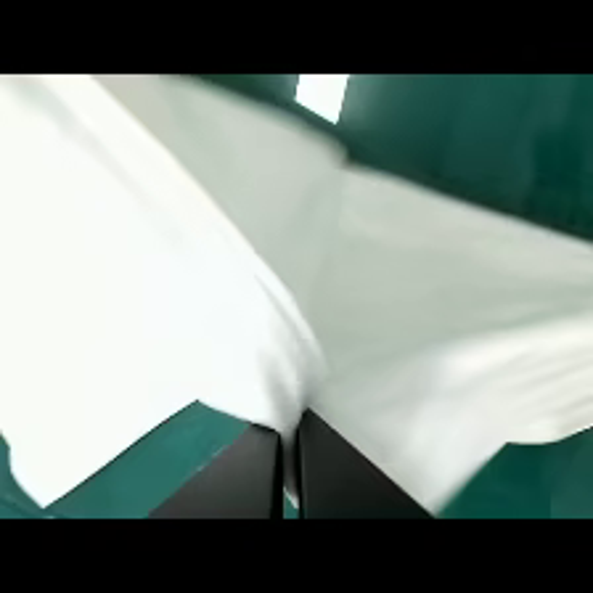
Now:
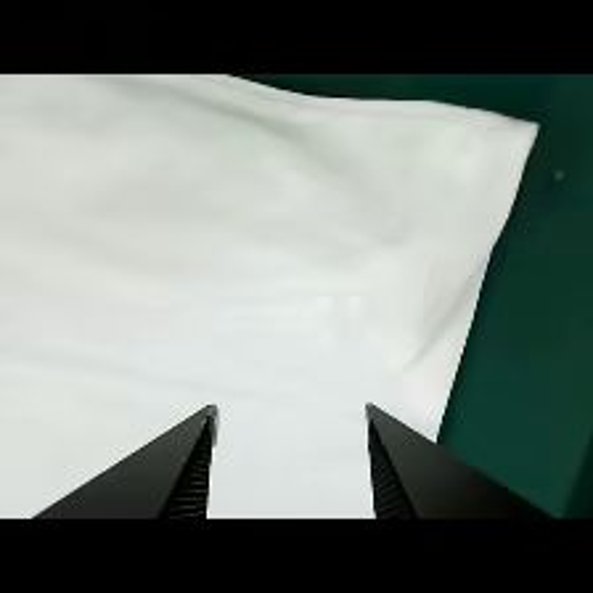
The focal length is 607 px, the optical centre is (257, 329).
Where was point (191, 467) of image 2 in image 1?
on the gripper
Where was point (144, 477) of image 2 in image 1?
on the gripper
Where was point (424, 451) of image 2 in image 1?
on the gripper
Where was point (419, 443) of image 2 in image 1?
on the gripper
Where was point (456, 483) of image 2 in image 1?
on the gripper
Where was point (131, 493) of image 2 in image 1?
on the gripper
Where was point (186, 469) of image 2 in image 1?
on the gripper
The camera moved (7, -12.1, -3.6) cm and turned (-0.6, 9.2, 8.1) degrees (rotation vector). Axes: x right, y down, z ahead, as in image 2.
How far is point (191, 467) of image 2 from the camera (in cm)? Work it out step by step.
Match in image 1: it moves with the camera, so can't triangulate
Depth ≈ 13.4 cm
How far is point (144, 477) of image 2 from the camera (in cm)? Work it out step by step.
Match in image 1: it moves with the camera, so can't triangulate
Depth ≈ 11.8 cm
